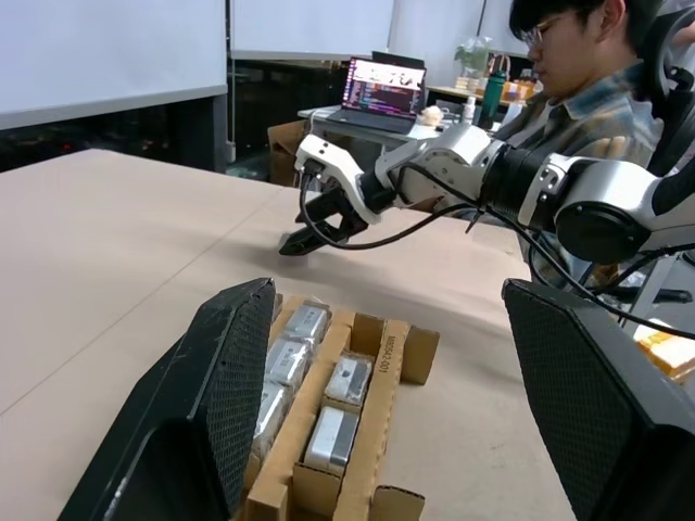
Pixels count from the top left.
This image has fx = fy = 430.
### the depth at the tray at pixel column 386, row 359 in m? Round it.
0.30

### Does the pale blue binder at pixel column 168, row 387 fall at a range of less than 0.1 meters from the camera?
not in this picture

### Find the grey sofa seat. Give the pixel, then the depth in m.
not in view

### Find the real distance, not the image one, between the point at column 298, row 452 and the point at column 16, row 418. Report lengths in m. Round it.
0.19

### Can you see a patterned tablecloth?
no

